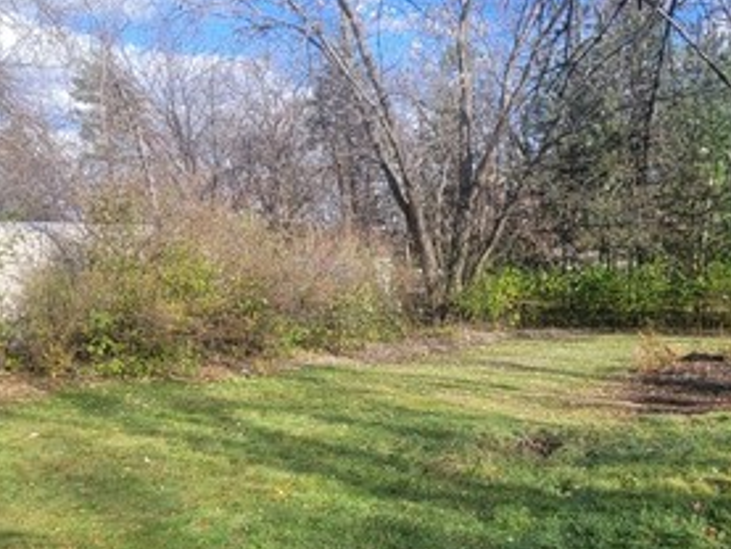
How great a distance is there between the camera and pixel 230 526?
4.39m

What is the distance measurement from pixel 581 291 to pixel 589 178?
3022 mm

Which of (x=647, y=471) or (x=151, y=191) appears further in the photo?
(x=151, y=191)

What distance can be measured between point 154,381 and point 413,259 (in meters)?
9.93

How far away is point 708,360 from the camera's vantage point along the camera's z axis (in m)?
10.2

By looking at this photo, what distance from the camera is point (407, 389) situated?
31.0 ft

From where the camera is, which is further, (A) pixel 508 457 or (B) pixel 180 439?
(B) pixel 180 439

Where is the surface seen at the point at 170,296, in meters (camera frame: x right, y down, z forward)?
(-2.48, 0.36, 10.67)

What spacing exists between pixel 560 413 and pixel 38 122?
31.6ft

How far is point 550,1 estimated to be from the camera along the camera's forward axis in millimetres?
2526

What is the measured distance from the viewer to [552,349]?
559 inches

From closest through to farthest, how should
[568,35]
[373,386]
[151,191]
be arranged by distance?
[568,35] → [373,386] → [151,191]

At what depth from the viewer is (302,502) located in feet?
15.8

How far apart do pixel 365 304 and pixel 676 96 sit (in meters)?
11.7

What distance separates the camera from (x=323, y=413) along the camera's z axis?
25.9 ft

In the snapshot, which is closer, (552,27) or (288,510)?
(552,27)

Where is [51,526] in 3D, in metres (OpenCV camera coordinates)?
(-1.78, 1.50, 4.67)

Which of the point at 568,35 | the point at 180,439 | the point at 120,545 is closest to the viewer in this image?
the point at 568,35

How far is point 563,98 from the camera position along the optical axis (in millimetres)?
2340

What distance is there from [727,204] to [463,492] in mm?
18690

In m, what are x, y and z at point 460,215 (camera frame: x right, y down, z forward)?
(2.57, -1.48, 18.95)

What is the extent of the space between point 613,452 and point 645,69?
13.3 ft

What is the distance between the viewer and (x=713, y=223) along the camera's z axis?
2036 cm
